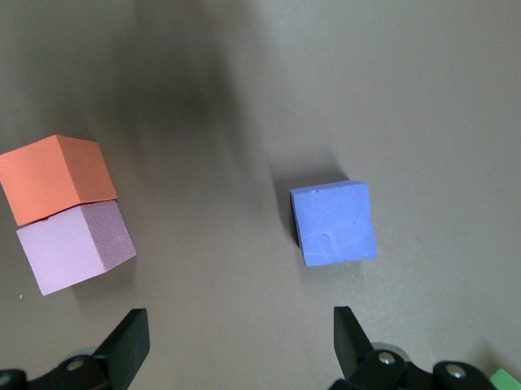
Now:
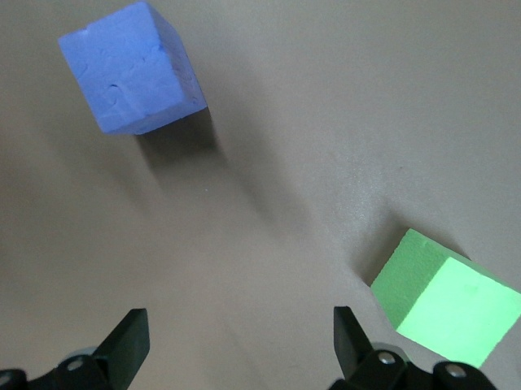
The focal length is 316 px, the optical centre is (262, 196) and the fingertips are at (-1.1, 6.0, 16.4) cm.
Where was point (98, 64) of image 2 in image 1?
[318, 217]
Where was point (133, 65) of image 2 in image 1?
[344, 224]
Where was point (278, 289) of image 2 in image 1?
out of view
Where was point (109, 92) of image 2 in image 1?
[320, 238]
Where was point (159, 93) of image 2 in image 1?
[359, 247]
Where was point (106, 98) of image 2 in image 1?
[317, 242]
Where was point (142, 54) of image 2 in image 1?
[354, 219]
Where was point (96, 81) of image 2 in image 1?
[312, 229]
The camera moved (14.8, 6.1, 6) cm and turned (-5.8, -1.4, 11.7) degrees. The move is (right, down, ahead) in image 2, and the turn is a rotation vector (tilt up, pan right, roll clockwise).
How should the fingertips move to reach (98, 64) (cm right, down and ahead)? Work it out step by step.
Match in image 1: (318, 217)
Lens distortion: small
Corrected for the turn = (318, 217) rotated by (5.8, 1.4, -11.7) degrees = (326, 173)
Shift in x = 326 - 98 = 228 px
Pixels from centre = 326 - 262 = 64 px
Depth = (focal length × move right - pixels from centre × move ahead) / shift = (316 × 14.8 - 64 × 6) / 228 = (4676.8 - 384) / 228 = 4292.8 / 228 = 18.8 cm
Right of the camera = (x - centre x) × depth / focal length = (98 - 262) × 18.8 / 316 = -9.8 cm
Down from the camera = (y - centre y) × depth / focal length = (64 - 196) × 18.8 / 316 = -7.9 cm
From the fingertips = (right, down, depth) - fingertips = (-9.8, -7.9, 18.8) - (-1.1, 6.0, 16.4) = (-8.7, -13.9, 2.4) cm
Between the fingers? no
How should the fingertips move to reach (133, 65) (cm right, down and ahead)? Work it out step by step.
Match in image 1: (344, 224)
Lens distortion: small
Corrected for the turn = (344, 224) rotated by (5.8, 1.4, -11.7) degrees = (353, 174)
Shift in x = 353 - 133 = 220 px
Pixels from centre = 353 - 262 = 91 px
Depth = (focal length × move right - pixels from centre × move ahead) / shift = (316 × 14.8 - 91 × 6) / 220 = (4676.8 - 546) / 220 = 4130.8 / 220 = 18.8 cm
Right of the camera ≈ -7.8 cm
Down from the camera ≈ -7.9 cm
From the fingertips = (right, down, depth) - fingertips = (-7.8, -7.9, 18.8) - (-1.1, 6.0, 16.4) = (-6.7, -13.9, 2.4) cm
Between the fingers? no
